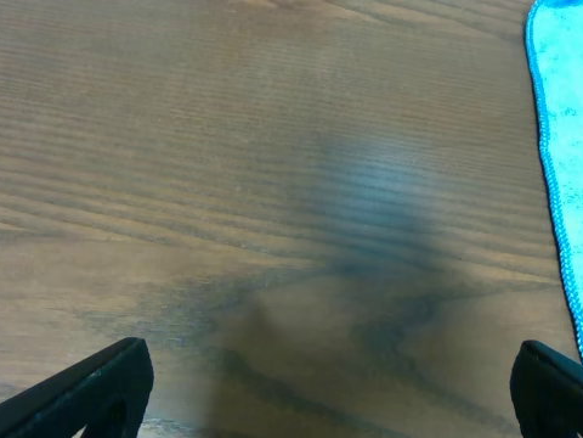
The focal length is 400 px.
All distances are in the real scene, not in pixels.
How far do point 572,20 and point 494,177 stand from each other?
6.78 inches

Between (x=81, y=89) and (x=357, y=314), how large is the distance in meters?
0.197

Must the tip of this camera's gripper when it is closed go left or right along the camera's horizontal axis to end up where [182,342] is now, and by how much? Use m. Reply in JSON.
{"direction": "left", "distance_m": 0.055}

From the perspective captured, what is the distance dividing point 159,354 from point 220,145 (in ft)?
0.360

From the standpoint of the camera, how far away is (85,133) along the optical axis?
22.1 cm

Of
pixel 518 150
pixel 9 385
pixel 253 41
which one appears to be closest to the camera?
pixel 9 385

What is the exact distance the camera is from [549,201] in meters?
0.212

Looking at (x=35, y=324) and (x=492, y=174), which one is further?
(x=492, y=174)

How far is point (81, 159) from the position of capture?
0.214m

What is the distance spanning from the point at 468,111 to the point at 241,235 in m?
0.160

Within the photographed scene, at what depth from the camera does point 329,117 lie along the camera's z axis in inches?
9.09

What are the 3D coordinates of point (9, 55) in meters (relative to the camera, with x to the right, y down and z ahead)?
(-0.162, -0.094, 0.243)

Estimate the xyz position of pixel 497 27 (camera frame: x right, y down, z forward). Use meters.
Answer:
(0.150, -0.139, 0.272)

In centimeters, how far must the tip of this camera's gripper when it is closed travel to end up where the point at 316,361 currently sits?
8.4

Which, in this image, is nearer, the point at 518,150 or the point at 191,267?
the point at 191,267

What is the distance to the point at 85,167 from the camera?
212 mm

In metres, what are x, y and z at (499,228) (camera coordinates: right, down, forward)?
(0.113, 0.005, 0.204)

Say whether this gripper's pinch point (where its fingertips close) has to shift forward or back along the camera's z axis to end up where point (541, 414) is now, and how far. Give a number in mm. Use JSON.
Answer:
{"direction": "back", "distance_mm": 17}

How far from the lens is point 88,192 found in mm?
206

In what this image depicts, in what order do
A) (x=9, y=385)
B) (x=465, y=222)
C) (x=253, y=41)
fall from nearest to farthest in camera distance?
(x=9, y=385), (x=465, y=222), (x=253, y=41)

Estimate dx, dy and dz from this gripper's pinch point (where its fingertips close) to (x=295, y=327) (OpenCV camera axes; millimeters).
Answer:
(-6, 15, 85)

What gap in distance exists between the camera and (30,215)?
7.86 inches

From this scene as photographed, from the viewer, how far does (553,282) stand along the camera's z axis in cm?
19.1

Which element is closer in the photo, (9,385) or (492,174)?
(9,385)

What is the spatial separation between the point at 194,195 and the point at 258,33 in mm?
123

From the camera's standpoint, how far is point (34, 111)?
0.741 ft

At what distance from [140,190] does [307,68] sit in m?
0.124
